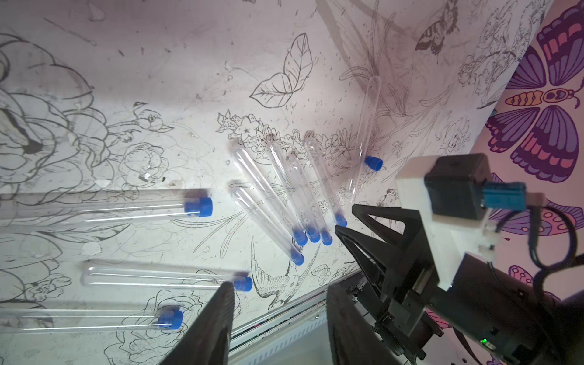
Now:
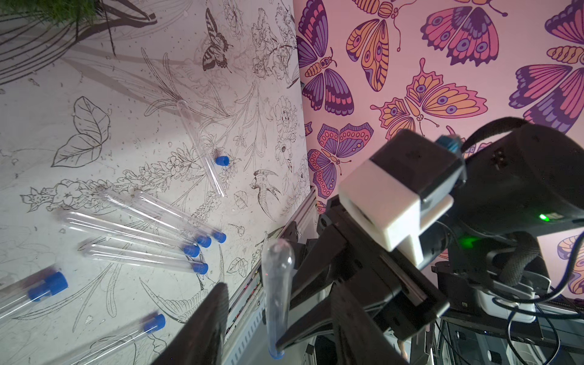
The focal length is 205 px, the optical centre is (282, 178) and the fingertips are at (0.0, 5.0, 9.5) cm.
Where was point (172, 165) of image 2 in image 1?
[330, 143]
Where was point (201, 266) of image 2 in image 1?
[299, 255]
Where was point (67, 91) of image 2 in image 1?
[297, 21]
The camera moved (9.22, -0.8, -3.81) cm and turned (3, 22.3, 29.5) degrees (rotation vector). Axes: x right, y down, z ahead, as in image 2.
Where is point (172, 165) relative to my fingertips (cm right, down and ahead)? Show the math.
Same point in image 1: (330, 143)
Lens distortion: small
Without the rotation = (330, 143) rotated by (-3, -22.3, -29.5) degrees = (232, 155)
Shift in x = 232 - 172 = 60 px
Pixels from centre = 232 - 282 = -50 px
Depth = (focal length × move right - pixels from centre × move ahead) / shift = (205 × 9.22 - (-50) × (-3.81)) / 60 = (1890.1 - 190.5) / 60 = 1699.6 / 60 = 28.3 cm
Right of the camera = (x - centre x) × depth / focal length = (172 - 282) × 28.3 / 205 = -15.2 cm
Down from the camera = (y - centre y) × depth / focal length = (165 - 178) × 28.3 / 205 = -1.8 cm
Offset = (right, down, depth) - fingertips = (-15.2, -1.8, 28.3) - (0.0, 5.0, 9.5) = (-15.2, -6.8, 18.8) cm
Between the fingers? no
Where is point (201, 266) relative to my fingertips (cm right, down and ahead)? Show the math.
Same point in image 1: (299, 255)
Lens distortion: small
Without the rotation = (299, 255) rotated by (-3, -22.3, -29.5) degrees = (261, 269)
Shift in x = 261 - 201 = 60 px
Pixels from centre = 261 - 282 = -21 px
Depth = (focal length × move right - pixels from centre × move ahead) / shift = (205 × 9.22 - (-21) × (-3.81)) / 60 = (1890.1 - 80.01) / 60 = 1810.09 / 60 = 30.2 cm
Right of the camera ≈ -11.9 cm
Down from the camera ≈ 12.1 cm
Offset = (right, down, depth) - fingertips = (-11.9, 12.1, 30.2) - (0.0, 5.0, 9.5) = (-11.9, 7.1, 20.7) cm
Between the fingers? no
